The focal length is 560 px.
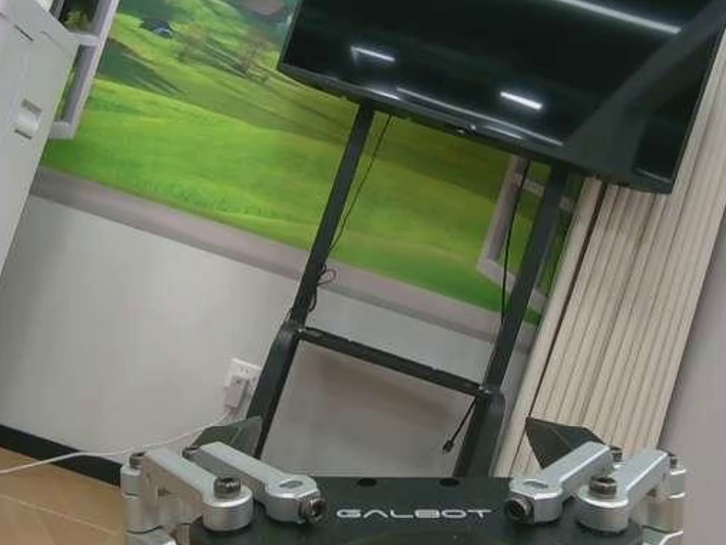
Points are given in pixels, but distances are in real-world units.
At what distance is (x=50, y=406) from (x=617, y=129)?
1.601 m

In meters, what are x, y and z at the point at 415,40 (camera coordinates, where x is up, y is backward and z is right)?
(0.526, -1.292, 0.121)

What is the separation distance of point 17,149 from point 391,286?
916 mm

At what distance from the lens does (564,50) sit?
1.284m

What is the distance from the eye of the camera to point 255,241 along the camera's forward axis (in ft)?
4.972

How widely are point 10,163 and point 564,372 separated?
52.63 inches

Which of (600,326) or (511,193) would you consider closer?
(600,326)

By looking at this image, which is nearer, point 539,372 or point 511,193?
point 539,372

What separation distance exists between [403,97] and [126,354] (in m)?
0.981

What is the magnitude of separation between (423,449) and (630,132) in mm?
939

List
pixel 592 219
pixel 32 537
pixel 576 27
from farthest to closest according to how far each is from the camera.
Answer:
1. pixel 592 219
2. pixel 576 27
3. pixel 32 537

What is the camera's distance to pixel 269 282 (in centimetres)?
151.1

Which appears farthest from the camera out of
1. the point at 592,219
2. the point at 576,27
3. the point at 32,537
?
the point at 592,219

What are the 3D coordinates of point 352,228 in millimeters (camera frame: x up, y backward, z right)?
(118, -1515, -27)

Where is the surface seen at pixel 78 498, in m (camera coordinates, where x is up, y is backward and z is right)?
(-0.559, -1.347, -0.703)

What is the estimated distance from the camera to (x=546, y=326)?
54.63 inches

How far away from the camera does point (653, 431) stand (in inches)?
53.08

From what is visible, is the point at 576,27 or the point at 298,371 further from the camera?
the point at 298,371

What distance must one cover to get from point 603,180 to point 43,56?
4.123ft

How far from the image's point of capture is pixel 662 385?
135.5 cm

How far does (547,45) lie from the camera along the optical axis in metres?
1.286

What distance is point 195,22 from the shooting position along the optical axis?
1.542 m

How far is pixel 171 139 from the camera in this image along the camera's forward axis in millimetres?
1527
